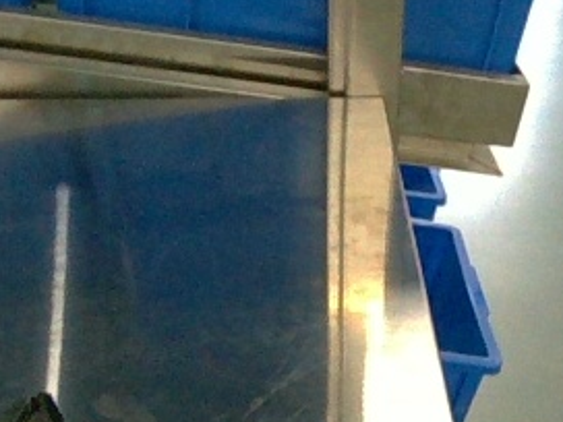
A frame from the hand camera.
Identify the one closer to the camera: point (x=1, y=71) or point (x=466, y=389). point (x=1, y=71)
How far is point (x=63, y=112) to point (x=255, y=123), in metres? 0.172
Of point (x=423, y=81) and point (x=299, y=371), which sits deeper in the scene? point (x=423, y=81)
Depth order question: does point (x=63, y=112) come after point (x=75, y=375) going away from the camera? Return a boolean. true
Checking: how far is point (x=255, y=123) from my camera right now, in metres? 0.714
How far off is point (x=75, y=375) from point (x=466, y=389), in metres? 0.836
